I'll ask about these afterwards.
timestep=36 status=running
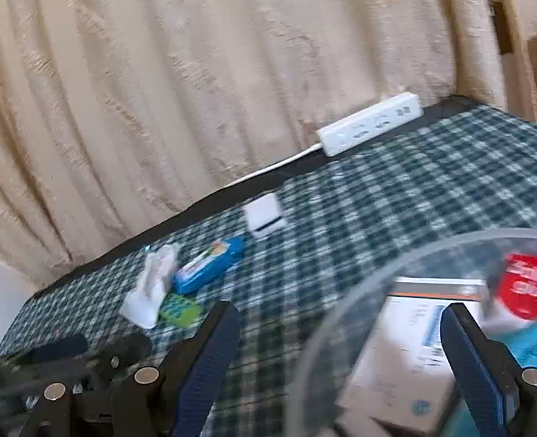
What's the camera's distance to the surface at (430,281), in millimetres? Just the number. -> 209
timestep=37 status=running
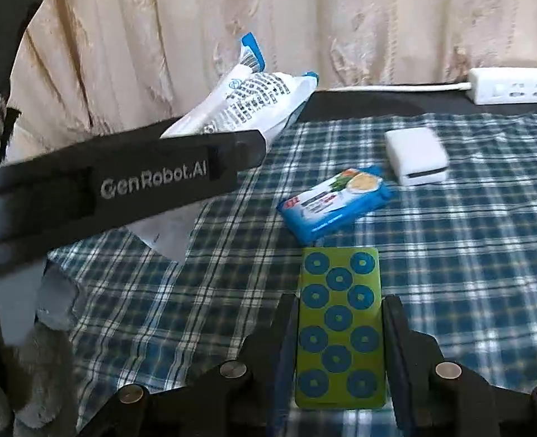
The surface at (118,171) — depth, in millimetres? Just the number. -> 75
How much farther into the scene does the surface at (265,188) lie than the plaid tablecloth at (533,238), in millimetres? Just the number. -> 130
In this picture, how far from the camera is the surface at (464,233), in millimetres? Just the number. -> 233
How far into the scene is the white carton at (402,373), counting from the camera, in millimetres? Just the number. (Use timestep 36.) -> 170
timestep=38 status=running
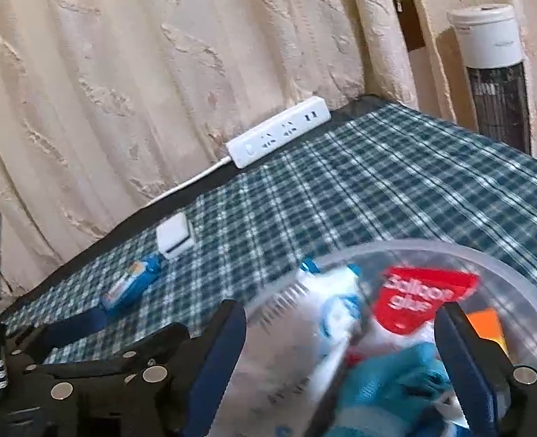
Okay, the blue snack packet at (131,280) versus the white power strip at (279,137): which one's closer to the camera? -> blue snack packet
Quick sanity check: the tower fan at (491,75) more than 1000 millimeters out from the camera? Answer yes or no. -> no
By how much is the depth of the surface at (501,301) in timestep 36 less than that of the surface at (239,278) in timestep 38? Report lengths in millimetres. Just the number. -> 172
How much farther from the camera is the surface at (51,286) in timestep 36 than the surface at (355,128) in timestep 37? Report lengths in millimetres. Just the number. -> 357
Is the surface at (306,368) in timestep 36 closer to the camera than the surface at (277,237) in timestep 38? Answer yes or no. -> yes
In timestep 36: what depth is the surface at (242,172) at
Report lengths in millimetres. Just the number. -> 635
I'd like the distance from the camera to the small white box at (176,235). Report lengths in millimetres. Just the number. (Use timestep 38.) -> 434
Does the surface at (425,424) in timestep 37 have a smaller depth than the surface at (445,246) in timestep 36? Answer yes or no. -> yes
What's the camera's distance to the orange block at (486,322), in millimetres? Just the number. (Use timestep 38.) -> 149
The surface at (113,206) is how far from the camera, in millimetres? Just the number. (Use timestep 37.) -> 75
